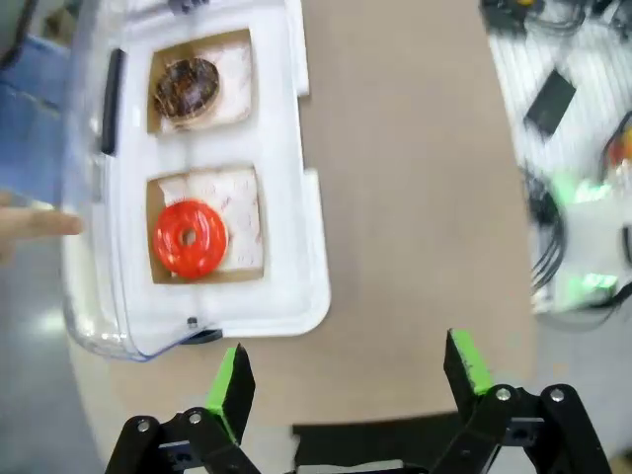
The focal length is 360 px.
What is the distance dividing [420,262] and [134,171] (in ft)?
1.26

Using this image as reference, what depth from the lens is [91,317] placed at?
25.2cm

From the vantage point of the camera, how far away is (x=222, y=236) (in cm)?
39.8

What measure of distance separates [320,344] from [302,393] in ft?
0.23

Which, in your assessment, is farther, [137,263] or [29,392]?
[29,392]

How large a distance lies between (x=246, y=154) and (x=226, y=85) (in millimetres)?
99

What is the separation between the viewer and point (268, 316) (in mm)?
403

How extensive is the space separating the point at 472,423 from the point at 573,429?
0.099 feet

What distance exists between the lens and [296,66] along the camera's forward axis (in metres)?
0.39

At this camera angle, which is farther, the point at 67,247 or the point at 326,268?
the point at 326,268

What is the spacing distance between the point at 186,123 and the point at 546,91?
589 millimetres

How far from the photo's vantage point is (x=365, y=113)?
0.41 meters

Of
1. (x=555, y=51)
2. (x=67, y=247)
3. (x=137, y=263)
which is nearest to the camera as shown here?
(x=67, y=247)

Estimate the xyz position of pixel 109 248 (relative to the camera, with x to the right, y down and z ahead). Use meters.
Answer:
(-0.161, 0.005, 0.248)

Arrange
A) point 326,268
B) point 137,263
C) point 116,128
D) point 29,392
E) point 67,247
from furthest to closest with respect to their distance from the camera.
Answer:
point 29,392 > point 137,263 > point 326,268 > point 67,247 > point 116,128

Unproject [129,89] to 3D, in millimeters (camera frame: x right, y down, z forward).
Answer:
(-269, -221, 439)

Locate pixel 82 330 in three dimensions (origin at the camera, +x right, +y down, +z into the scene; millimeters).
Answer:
(-203, 77, 260)

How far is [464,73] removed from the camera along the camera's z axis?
39.7 centimetres

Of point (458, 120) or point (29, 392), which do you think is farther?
point (29, 392)

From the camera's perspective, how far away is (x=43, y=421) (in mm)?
1528

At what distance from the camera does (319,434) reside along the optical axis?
17.74 inches

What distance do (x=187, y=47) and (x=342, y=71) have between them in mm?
210

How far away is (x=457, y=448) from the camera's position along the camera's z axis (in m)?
0.07
